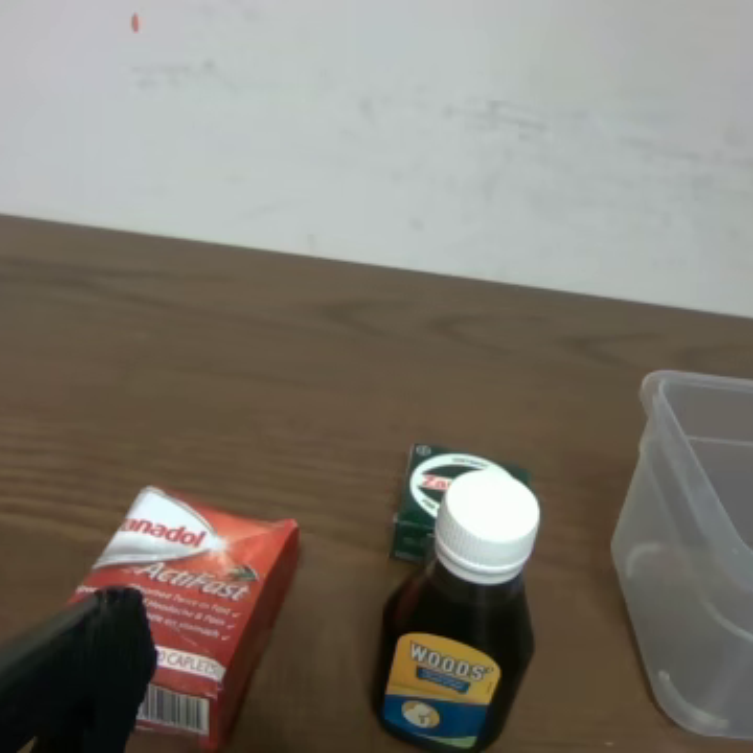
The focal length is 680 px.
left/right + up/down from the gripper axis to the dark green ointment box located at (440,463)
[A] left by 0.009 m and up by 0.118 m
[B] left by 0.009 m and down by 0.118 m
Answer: B
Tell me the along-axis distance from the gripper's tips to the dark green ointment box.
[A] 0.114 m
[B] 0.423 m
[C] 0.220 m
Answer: C
